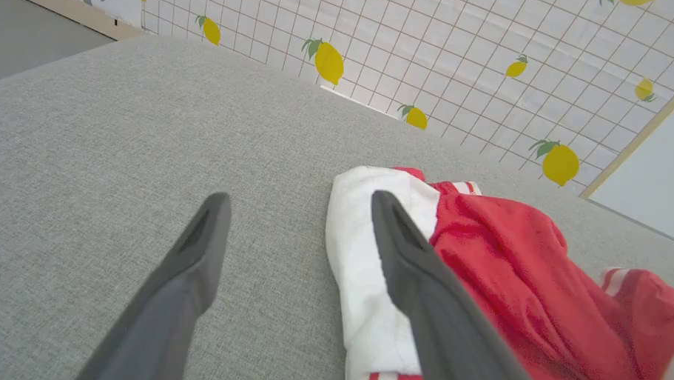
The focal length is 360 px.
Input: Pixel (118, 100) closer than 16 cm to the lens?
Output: No.
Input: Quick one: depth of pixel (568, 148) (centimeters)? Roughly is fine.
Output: Its depth is about 87 cm.
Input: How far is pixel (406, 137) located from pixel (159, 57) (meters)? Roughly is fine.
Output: Estimated: 0.27 m.
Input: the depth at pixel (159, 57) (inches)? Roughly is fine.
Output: Its depth is about 14 in.
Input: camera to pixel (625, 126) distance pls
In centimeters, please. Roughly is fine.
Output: The depth is 81 cm.
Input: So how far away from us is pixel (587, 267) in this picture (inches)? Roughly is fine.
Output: Approximately 12 in.
